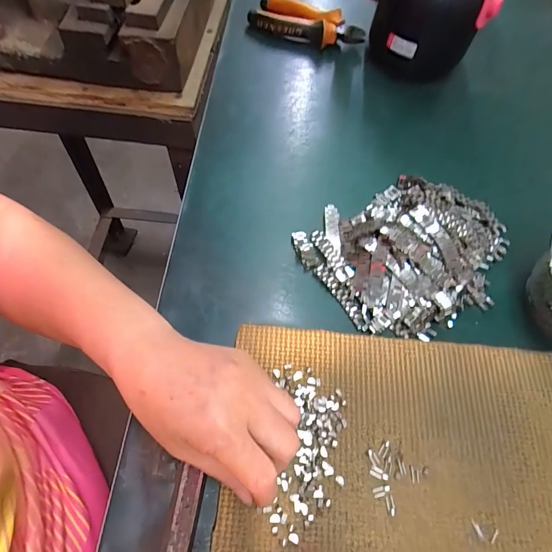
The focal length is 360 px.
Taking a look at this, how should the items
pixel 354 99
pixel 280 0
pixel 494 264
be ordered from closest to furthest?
pixel 494 264, pixel 354 99, pixel 280 0

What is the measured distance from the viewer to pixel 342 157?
0.427 m

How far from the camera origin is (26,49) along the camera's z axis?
437 millimetres

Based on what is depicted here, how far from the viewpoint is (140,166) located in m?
1.303

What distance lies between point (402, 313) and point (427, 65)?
1.058 feet

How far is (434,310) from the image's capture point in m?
0.313

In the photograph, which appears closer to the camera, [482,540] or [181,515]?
[181,515]

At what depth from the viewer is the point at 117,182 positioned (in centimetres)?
134.1

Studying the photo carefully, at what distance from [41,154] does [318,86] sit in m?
1.317

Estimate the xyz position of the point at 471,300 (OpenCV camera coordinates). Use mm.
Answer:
(172, 27, 335)

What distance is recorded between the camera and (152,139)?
48.4cm

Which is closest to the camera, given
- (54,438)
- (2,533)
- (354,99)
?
(2,533)

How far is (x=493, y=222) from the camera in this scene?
0.385 m

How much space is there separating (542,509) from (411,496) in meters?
0.093

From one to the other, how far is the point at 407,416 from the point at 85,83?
50.9 cm

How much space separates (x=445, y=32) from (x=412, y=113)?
76 mm

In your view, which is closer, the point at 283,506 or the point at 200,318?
the point at 283,506

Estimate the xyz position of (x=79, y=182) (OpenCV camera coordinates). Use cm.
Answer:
(-79.1, -35.6, 143.6)

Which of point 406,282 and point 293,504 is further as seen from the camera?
point 406,282

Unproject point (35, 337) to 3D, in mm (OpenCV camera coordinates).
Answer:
(-467, 124, 643)

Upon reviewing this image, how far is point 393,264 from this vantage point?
0.316 metres

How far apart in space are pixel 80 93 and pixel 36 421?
0.382 metres

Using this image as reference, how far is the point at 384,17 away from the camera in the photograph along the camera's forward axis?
0.475 meters
